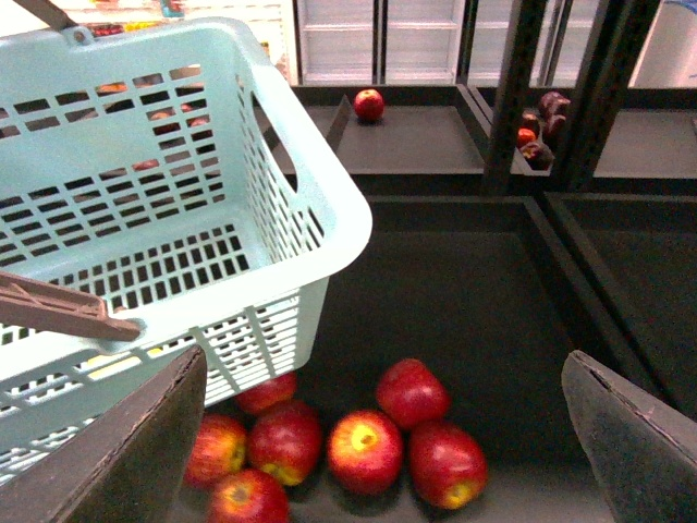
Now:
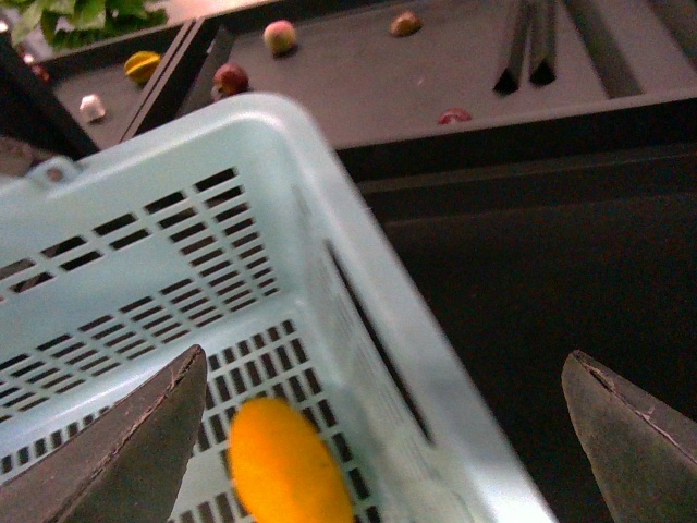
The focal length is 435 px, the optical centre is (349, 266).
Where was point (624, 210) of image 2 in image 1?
[478, 257]
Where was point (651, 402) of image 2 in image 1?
on the gripper
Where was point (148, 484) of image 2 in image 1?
on the gripper
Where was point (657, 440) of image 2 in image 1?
on the gripper
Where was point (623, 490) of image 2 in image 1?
on the gripper
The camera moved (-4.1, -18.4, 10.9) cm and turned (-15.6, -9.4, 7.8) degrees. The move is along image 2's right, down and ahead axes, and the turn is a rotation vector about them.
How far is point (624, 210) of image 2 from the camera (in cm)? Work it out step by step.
Match in image 1: (478, 257)
Lens distortion: small
With the camera's turn undone = (478, 257) rotated by (15.6, 9.4, -7.8) degrees = (558, 105)
Shift in y = 105 - 210 = -105 px
Pixels from centre = 105 - 266 = -161 px
Depth = (focal length * move down - pixels from centre * move ahead) / shift = (435 * (-18.4) - (-161) * 10.9) / (-105) = (-8004 - (-1754.9)) / (-105) = -6249.1 / (-105) = 59.5 cm
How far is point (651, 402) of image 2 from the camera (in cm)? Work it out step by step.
Match in image 1: it moves with the camera, so can't triangulate
Depth ≈ 8.0 cm
